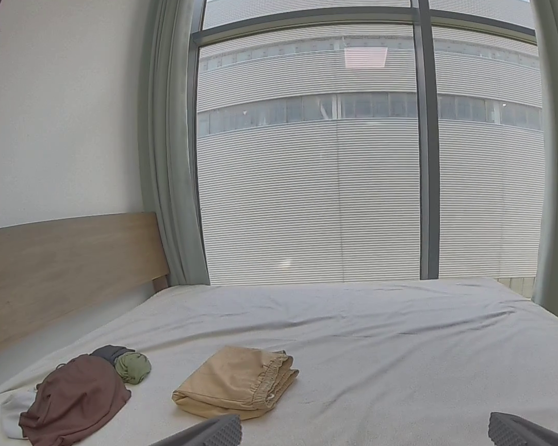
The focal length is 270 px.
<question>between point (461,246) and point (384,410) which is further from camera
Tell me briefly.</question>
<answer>The more distant is point (461,246).</answer>
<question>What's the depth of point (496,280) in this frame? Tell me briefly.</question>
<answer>The camera is 1.10 m from point (496,280).</answer>
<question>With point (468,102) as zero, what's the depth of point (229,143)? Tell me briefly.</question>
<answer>My estimate is 0.49 m.</answer>
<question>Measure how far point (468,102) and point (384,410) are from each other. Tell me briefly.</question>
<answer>1.63 m or so.</answer>
